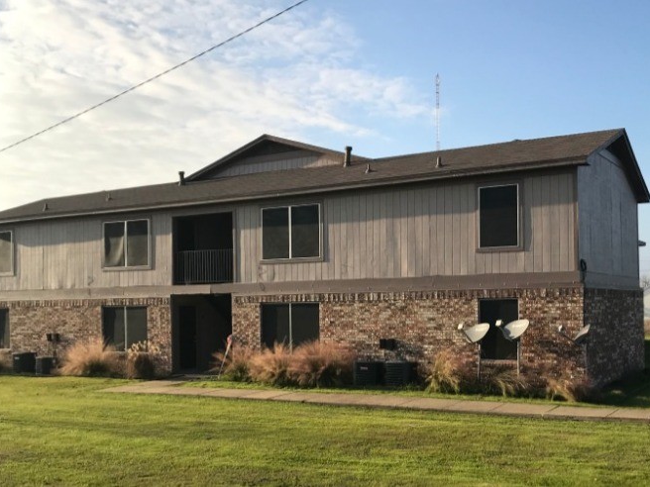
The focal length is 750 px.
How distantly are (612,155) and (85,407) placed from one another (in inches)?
549

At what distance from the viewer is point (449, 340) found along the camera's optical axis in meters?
17.2

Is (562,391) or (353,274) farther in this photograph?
(353,274)

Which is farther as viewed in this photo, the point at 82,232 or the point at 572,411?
the point at 82,232

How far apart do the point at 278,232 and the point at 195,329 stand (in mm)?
5089

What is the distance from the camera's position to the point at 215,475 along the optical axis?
874cm

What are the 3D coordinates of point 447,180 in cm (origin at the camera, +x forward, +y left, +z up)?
(1746, -285, 146)

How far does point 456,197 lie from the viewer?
17425mm

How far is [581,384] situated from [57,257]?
1714cm

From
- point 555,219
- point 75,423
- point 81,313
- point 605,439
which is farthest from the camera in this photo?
point 81,313

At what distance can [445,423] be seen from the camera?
1229cm

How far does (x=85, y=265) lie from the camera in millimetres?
24062

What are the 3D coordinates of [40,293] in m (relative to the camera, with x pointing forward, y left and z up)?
(25.02, 9.48, -1.66)

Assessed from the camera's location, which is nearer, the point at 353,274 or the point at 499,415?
the point at 499,415

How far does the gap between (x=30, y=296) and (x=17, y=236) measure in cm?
224

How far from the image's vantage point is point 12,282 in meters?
25.9

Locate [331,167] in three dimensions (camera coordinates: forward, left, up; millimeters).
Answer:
(22031, -190, 2224)

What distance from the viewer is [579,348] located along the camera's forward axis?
1549 cm

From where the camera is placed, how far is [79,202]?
86.7 ft

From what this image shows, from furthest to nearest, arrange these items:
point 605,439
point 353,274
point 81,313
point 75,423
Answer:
1. point 81,313
2. point 353,274
3. point 75,423
4. point 605,439

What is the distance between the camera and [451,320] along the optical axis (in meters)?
17.3

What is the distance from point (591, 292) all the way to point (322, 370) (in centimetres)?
631

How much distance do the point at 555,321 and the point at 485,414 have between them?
3532mm
